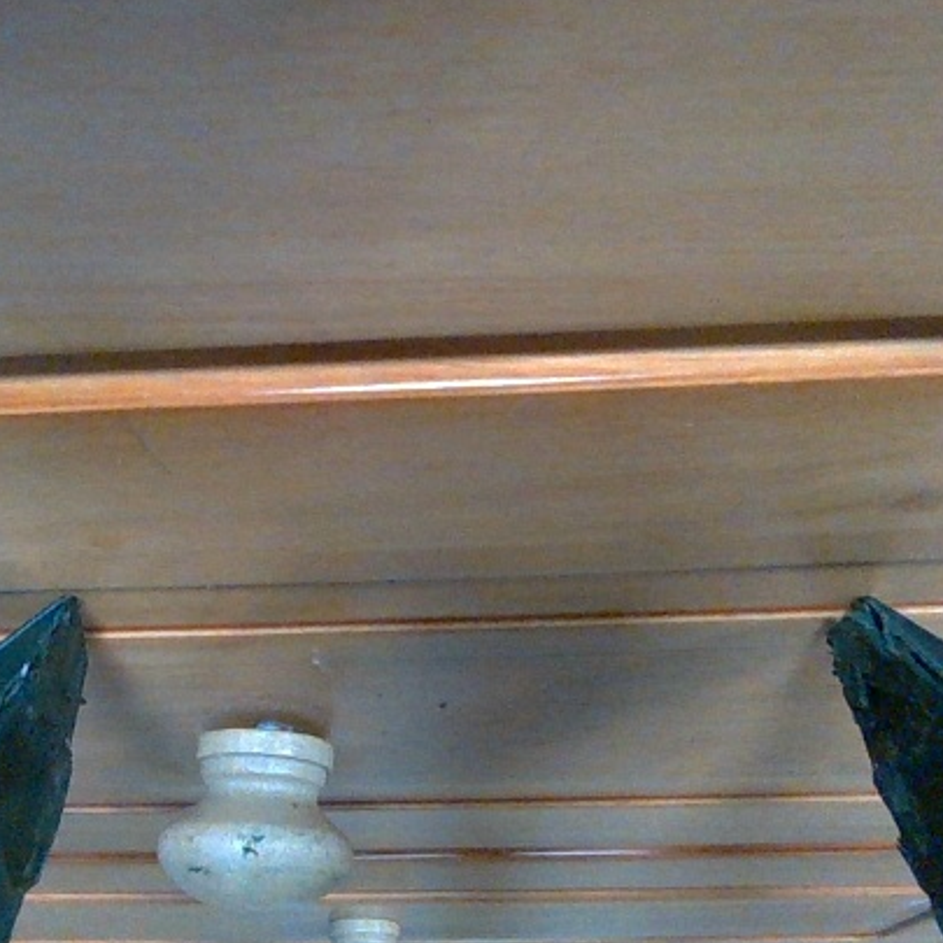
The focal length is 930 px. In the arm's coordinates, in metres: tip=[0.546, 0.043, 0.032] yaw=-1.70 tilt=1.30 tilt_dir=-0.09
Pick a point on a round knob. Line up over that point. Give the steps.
Round knob: at (254, 827)
Where the gripper would land: (441, 615)
Error right in the image ≈ -0.025 m
Error up in the image ≈ -0.012 m
Image right, in the arm's axes = (cos(yaw), sin(yaw)) = (cos(-1.70), sin(-1.70)) = (-0.129, -0.992)
Image up, in the arm's axes = (-sin(yaw), cos(yaw)) = (0.992, -0.129)
Move = error right × image right + error up × image up = -0.025 × (-0.129, -0.992) + (-0.012) × (0.992, -0.129) = (-0.009, 0.026) m
Goal = tip + move = (0.546, 0.043) + (-0.009, 0.026) = (0.537, 0.069) m
Length of the move = √((-0.009)² + 0.026²) = 0.028 m
Lined up before the move (within 0.02 m)? 0.028 ≥ 0.02, so no
